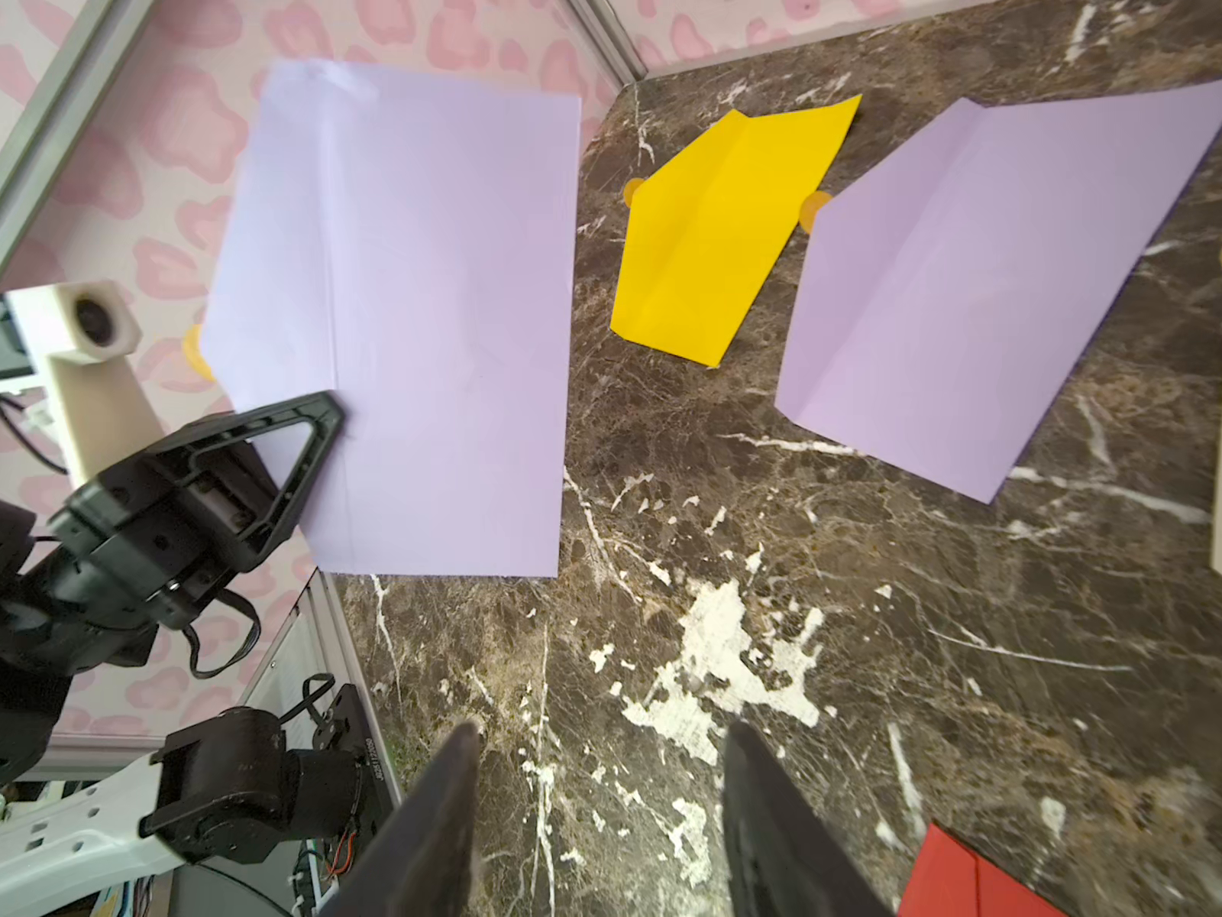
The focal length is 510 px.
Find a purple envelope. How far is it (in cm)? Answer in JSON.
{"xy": [971, 259], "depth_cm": 29.3}
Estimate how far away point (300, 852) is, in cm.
47.4
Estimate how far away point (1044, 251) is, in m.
0.27
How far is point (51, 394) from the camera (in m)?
0.21
